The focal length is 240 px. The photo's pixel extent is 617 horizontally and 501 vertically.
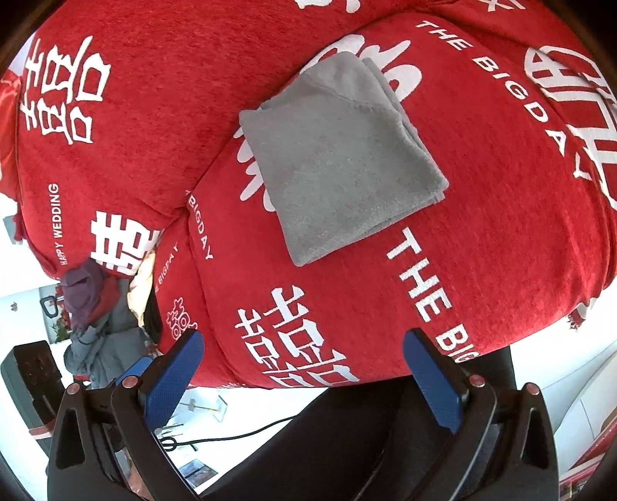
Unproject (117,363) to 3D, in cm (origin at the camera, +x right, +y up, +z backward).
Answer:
(-69.6, -37.7, -62.1)

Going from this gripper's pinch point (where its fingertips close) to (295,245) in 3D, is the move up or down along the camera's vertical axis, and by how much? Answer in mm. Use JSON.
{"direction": "up", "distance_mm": 57}

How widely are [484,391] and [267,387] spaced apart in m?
0.549

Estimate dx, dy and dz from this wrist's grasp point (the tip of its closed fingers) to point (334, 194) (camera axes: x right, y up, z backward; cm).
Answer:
(3.3, 11.2, -12.5)

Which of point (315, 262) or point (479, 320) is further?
point (315, 262)

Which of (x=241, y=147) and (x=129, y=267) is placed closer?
(x=241, y=147)

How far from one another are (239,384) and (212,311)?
0.229 metres

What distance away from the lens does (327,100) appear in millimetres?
243

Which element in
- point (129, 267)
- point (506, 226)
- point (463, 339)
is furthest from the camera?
point (129, 267)

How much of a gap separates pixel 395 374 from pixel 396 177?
280 mm

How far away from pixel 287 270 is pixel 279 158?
0.167m

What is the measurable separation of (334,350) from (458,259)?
222 millimetres

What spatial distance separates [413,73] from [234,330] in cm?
56.0

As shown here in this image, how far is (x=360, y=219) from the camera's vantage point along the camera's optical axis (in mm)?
245

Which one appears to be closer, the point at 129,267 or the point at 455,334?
the point at 455,334

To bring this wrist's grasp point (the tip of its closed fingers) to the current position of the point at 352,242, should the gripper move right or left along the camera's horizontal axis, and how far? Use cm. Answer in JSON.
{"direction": "right", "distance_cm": 5.8}

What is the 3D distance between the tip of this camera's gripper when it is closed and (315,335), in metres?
0.238

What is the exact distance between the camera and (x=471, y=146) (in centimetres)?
19.5

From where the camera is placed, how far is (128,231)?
23.05 inches

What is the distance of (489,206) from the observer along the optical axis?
19.2 centimetres

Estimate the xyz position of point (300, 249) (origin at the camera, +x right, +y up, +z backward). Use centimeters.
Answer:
(-0.4, 1.6, -28.7)

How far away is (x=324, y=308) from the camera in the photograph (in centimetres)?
33.5

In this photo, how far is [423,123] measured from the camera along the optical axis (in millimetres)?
224

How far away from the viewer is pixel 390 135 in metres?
0.204

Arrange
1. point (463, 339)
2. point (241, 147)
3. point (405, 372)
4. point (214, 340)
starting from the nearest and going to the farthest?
point (463, 339)
point (405, 372)
point (241, 147)
point (214, 340)

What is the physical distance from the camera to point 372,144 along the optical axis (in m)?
0.221

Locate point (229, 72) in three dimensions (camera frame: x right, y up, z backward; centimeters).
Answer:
(-11.7, 30.1, -27.2)
